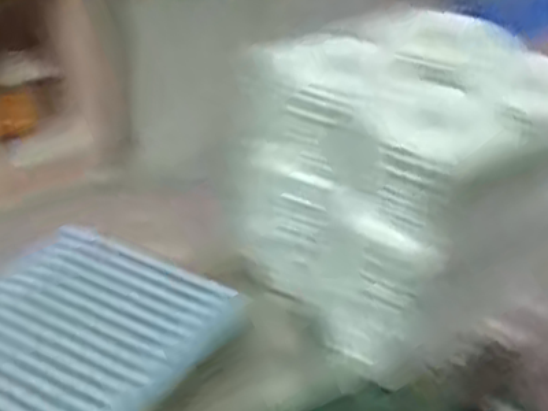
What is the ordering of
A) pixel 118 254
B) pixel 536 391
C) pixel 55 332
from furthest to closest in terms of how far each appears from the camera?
1. pixel 536 391
2. pixel 118 254
3. pixel 55 332

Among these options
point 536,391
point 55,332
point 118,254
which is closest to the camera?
point 55,332

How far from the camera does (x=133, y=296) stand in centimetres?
52.9

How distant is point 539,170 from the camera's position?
47.1cm

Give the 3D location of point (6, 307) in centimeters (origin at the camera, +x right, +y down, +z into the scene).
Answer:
(-14.8, 5.6, 51.4)

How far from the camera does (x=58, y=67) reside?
245.7 centimetres

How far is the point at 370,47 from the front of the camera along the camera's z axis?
0.522 metres

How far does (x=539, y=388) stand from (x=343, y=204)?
0.304 meters

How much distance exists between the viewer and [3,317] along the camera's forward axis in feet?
1.658

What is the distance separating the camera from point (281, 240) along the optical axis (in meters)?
0.540

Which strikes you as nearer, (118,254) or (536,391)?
(118,254)

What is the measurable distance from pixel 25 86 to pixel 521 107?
7.064ft

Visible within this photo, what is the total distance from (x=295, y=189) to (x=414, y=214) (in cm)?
7.6

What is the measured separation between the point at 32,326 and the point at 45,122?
219.0 centimetres

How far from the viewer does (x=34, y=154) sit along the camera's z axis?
8.825ft

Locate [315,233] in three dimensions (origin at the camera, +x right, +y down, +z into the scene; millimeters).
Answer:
(23, 16, 525)

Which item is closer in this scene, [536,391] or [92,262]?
[92,262]

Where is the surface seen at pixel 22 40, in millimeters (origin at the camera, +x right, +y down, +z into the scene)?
(-624, -409, 2349)

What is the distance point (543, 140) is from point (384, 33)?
4.63 inches

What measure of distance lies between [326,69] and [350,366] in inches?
6.25

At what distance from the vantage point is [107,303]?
1.722ft

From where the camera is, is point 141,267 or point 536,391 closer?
point 141,267

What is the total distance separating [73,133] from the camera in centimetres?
268.1
